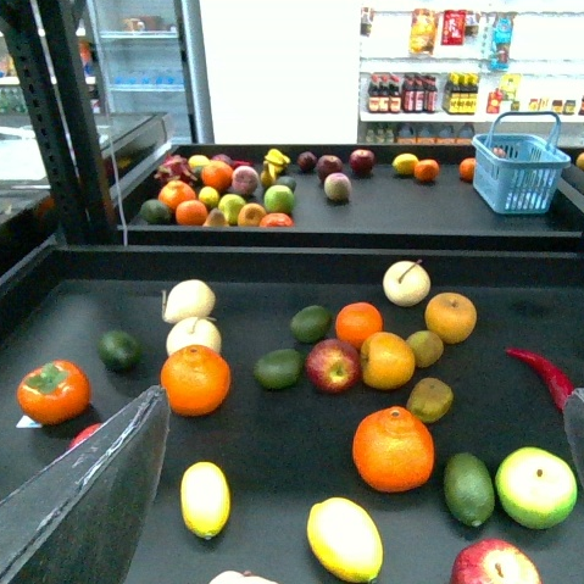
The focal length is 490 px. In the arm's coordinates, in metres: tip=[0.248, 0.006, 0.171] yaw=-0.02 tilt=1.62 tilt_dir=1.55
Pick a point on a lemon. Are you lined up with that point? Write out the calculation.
Lemon: pixel (346, 538)
Going straight down, the gripper lands: below the picture
Gap right in the picture ≈ 0.005 m
Gap up in the picture ≈ 0.244 m
Picture right, in the arm's axes = (cos(yaw), sin(yaw)) = (cos(-0.02), sin(-0.02)) = (1.000, -0.020)
Picture up, in the arm's axes = (-sin(yaw), cos(yaw)) = (0.020, 1.000)
Move = gap right × picture right + gap up × picture up = 0.005 × (1.000, -0.020) + 0.244 × (0.020, 1.000) = (0.010, 0.244) m
Target = tip + move = (0.248, 0.006) + (0.010, 0.244) = (0.258, 0.250) m
Distance to move = √(0.010² + 0.244²) = 0.244 m
Lined up (within 0.02 m)? 0.244 ≥ 0.02, so no
